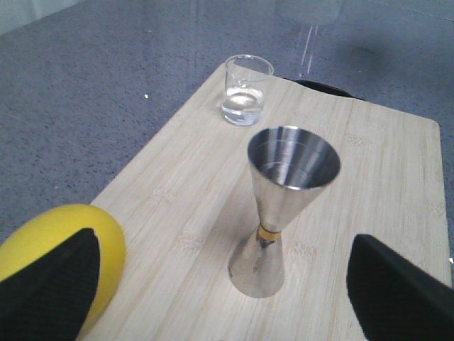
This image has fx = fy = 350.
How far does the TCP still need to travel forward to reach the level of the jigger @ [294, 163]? 3.3 in
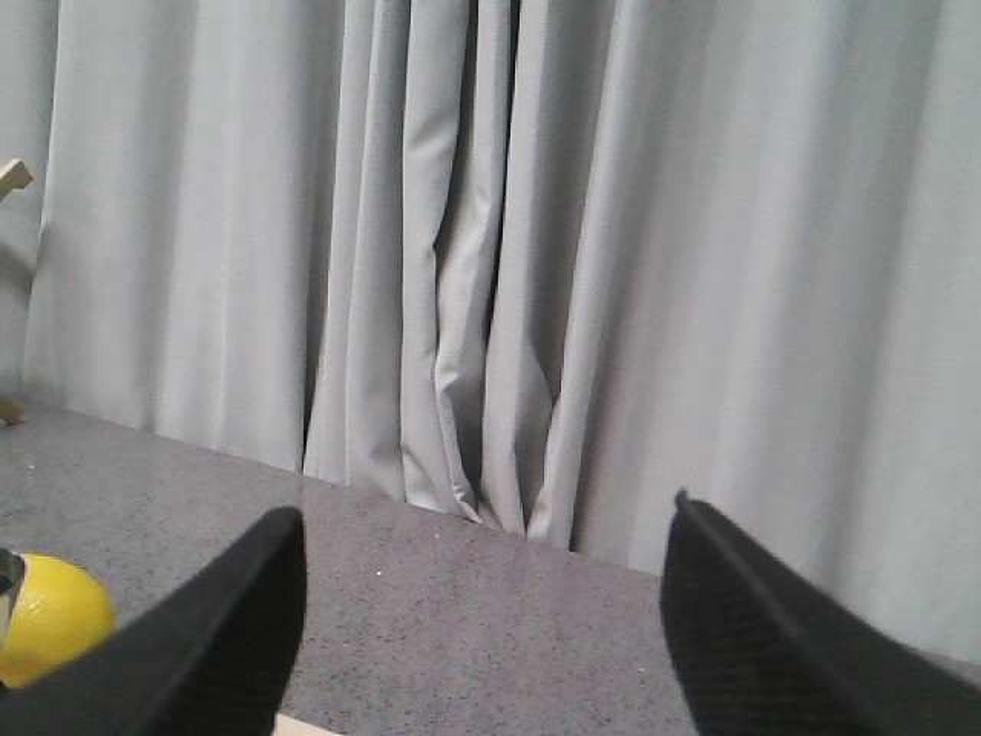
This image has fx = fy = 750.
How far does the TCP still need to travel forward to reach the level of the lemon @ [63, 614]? 8.3 in
